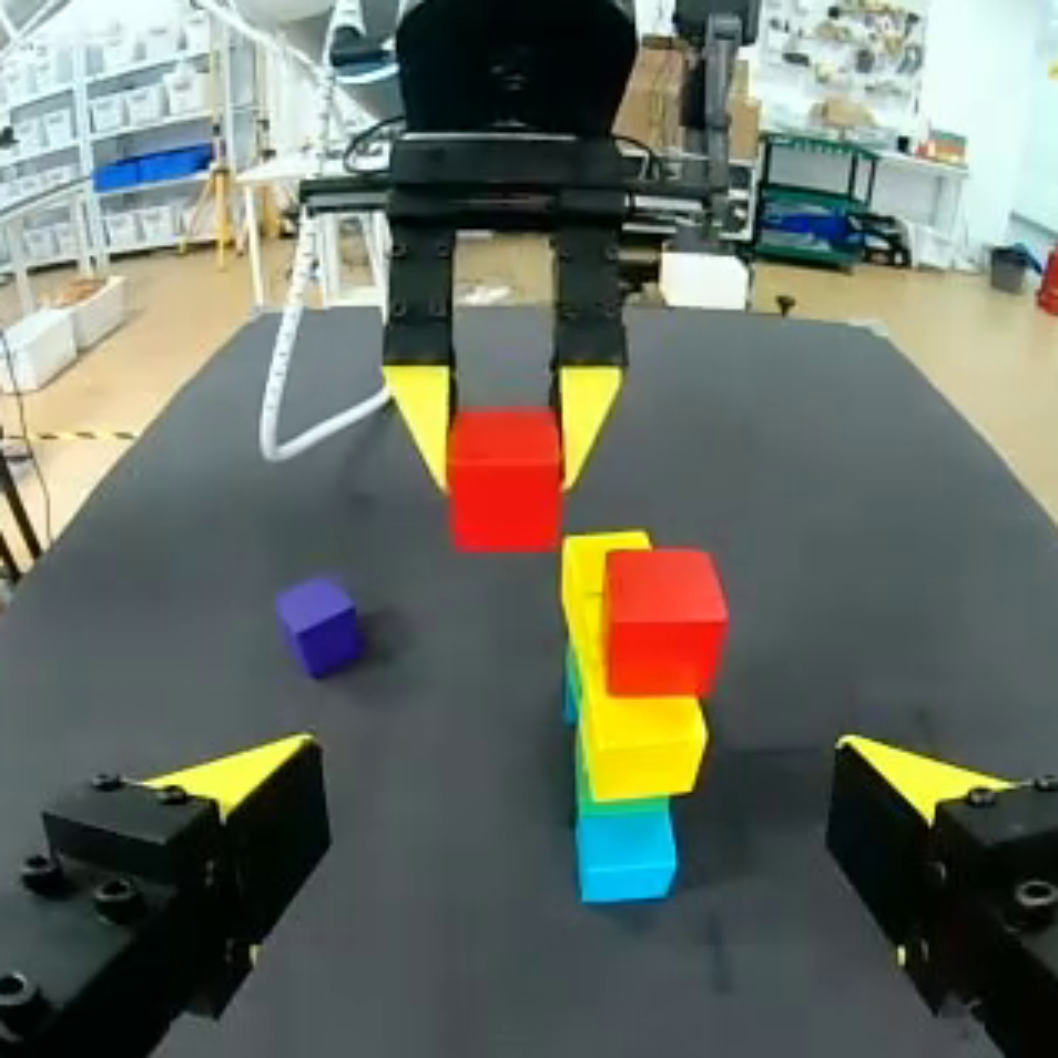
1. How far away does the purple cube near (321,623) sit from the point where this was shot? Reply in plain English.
From the viewpoint of this photo, the purple cube near (321,623) is 28.7 cm away.
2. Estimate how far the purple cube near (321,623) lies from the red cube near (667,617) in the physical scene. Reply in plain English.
The straight-line distance between the red cube near (667,617) and the purple cube near (321,623) is 17.8 cm.
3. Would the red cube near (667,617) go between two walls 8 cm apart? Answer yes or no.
yes
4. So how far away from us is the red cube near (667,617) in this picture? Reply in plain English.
The distance between the lens and the red cube near (667,617) is 17.9 cm.
